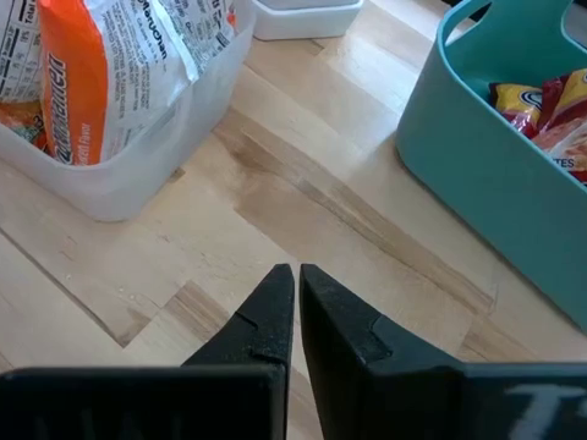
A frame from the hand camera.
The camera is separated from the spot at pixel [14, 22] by 0.126m.
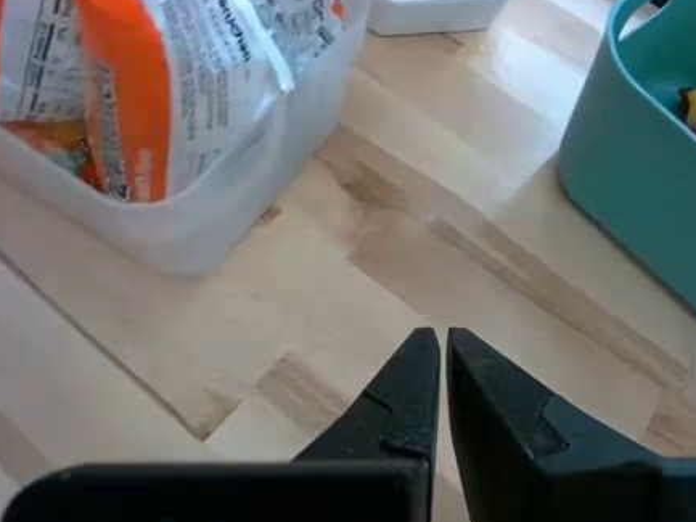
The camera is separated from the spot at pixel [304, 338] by 0.207m.
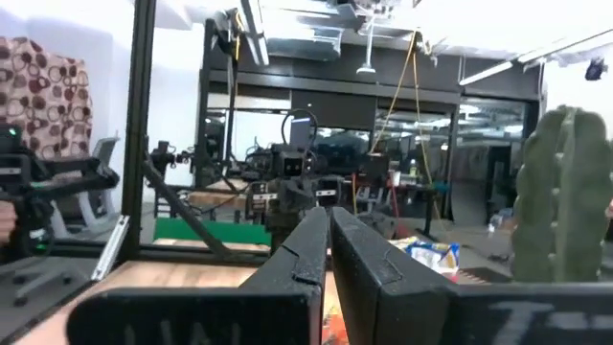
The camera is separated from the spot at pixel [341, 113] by 4.475m.
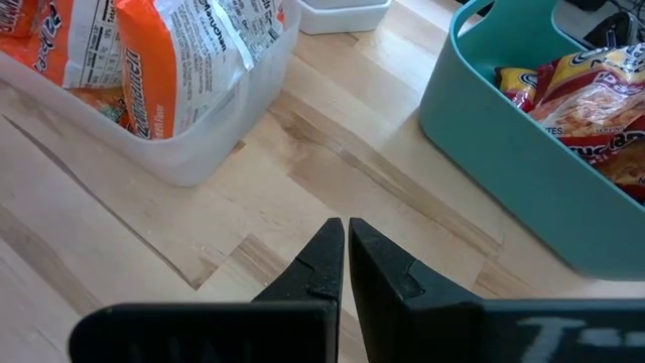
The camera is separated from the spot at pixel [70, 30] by 0.134m.
